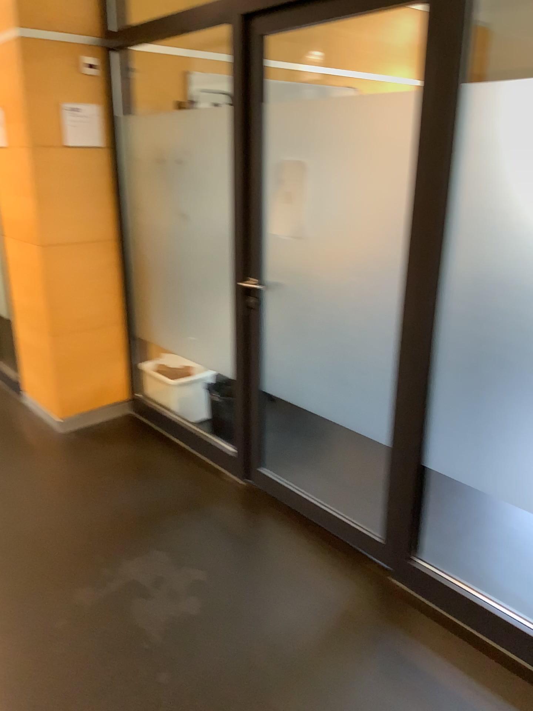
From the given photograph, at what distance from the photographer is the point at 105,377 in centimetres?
356

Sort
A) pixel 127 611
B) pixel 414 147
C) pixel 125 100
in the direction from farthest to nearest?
pixel 125 100, pixel 127 611, pixel 414 147

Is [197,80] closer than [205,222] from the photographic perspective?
No

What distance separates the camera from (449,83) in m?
1.77

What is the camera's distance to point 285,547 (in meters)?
2.47

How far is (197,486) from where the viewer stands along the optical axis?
2912mm

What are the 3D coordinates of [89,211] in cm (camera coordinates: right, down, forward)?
(-97, -75, 324)

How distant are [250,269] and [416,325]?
809 millimetres

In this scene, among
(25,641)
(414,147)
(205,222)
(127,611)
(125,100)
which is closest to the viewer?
(414,147)

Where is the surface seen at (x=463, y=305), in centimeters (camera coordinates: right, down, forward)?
(62, -13, 185)

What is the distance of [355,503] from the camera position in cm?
272

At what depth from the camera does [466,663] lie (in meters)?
1.91

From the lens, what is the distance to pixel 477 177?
67.8 inches

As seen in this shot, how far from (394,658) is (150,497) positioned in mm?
1349

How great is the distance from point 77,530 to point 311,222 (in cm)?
163

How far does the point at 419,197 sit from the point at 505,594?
1.48 meters

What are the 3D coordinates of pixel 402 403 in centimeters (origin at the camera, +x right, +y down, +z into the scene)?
(49, 20, 212)

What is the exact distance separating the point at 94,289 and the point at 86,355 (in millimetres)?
405

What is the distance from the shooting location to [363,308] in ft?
7.01

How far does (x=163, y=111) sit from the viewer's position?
3.27 meters

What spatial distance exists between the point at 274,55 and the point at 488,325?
9.64 feet

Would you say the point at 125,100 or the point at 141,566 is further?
the point at 125,100

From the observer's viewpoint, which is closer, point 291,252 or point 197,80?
point 291,252
